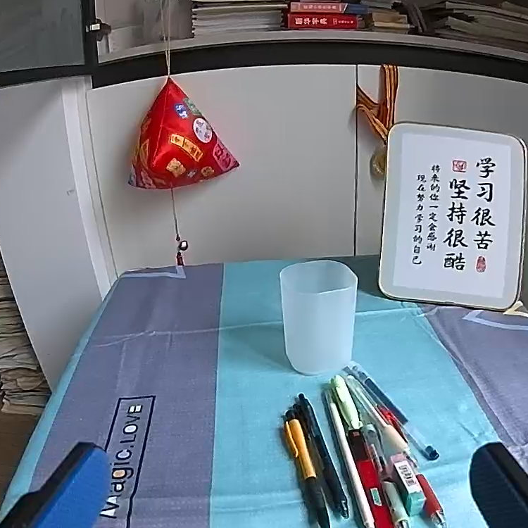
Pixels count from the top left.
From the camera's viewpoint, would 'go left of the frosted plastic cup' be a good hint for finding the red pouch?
Yes.
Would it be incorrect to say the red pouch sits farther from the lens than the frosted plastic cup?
No.
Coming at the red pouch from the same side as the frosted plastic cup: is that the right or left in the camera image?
Right.
